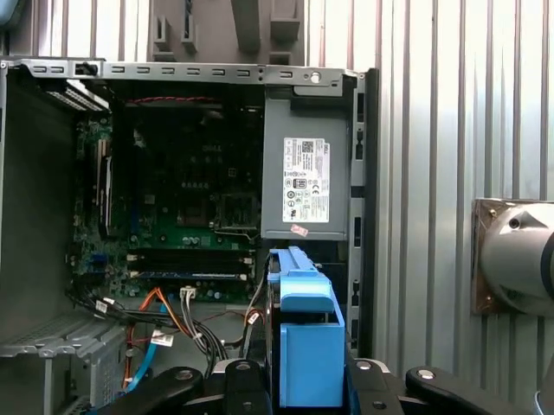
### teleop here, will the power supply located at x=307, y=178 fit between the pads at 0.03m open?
No.

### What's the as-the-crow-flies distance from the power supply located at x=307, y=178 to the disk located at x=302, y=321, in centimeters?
Approximately 21.6cm.

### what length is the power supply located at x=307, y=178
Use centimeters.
Best guess, 11.9cm.

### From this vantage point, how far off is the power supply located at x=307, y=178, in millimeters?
Roughly 317mm from the viewpoint.

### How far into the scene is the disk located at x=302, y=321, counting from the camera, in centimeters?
Looks like 11.3cm.

